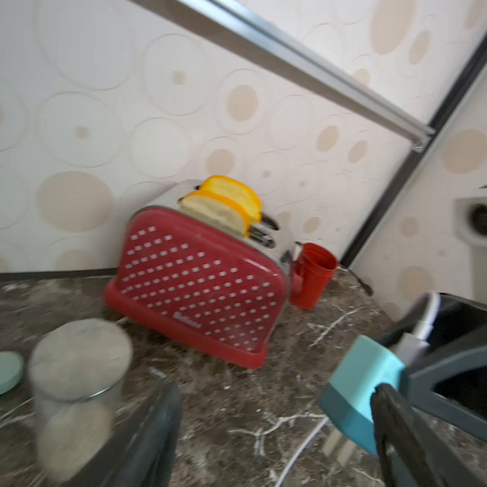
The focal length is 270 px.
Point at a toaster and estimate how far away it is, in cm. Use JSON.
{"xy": [199, 283], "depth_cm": 38.2}
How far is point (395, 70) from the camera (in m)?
0.58
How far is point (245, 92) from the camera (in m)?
0.47
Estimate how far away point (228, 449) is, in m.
0.35
